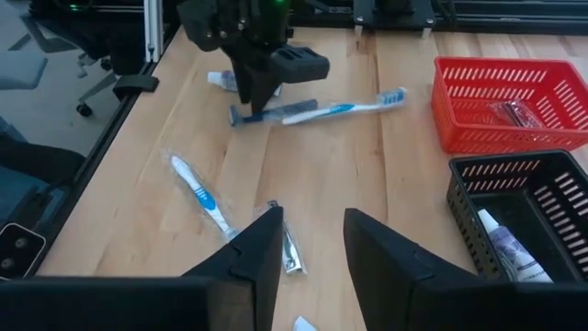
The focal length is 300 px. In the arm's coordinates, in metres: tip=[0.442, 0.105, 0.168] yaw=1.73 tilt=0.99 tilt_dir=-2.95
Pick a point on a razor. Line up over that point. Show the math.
Razor: at (246, 114)
Spot straight below the gripper: (314, 313)
Gap right in the image ≈ -0.079 m
Gap up in the image ≈ 0.235 m
Image right, in the arm's axes = (cos(yaw), sin(yaw)) = (cos(1.73), sin(1.73)) = (-0.159, 0.987)
Image up, in the arm's axes = (-sin(yaw), cos(yaw)) = (-0.987, -0.159)
Move = gap right * image right + gap up * image up = -0.079 * (-0.159, 0.987) + 0.235 * (-0.987, -0.159) = (-0.219, -0.115) m
Goal = tip + move = (0.442, 0.105) + (-0.219, -0.115) = (0.223, -0.010) m
Distance to move = sqrt((-0.219)^2 + (-0.115)^2) = 0.247 m
Lined up to begin with (within 0.02 m)? 0.247 >= 0.02, so no
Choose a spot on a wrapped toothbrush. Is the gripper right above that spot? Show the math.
Wrapped toothbrush: at (197, 194)
Spot straight below the gripper: (314, 313)
Gap right in the image ≈ -0.118 m
Gap up in the image ≈ 0.112 m
Image right, in the arm's axes = (cos(yaw), sin(yaw)) = (cos(1.73), sin(1.73)) = (-0.159, 0.987)
Image up, in the arm's axes = (-sin(yaw), cos(yaw)) = (-0.987, -0.159)
Move = gap right * image right + gap up * image up = -0.118 * (-0.159, 0.987) + 0.112 * (-0.987, -0.159) = (-0.092, -0.134) m
Goal = tip + move = (0.442, 0.105) + (-0.092, -0.134) = (0.350, -0.029) m
Distance to move = sqrt((-0.092)^2 + (-0.134)^2) = 0.163 m
Lined up (within 0.02 m)? 0.163 >= 0.02, so no
